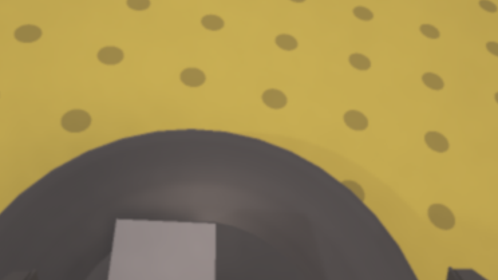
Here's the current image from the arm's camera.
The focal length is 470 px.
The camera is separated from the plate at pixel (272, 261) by 0.235 m.
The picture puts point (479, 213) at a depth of 0.279 m.
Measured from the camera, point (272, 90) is 0.304 m away.
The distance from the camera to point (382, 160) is 0.288 m.
